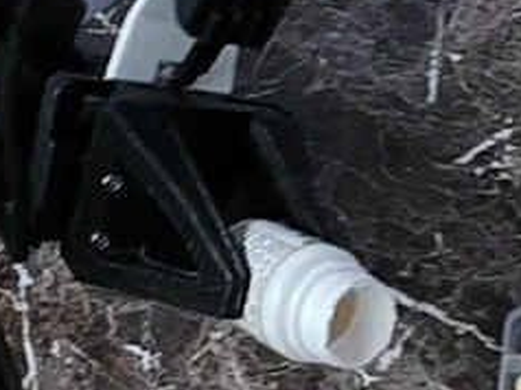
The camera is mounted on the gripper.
> I need the width of the white bottle at (318, 307).
~4 centimetres
> Looking at this photo, what's the depth of the white bottle at (318, 307)?
~18 centimetres
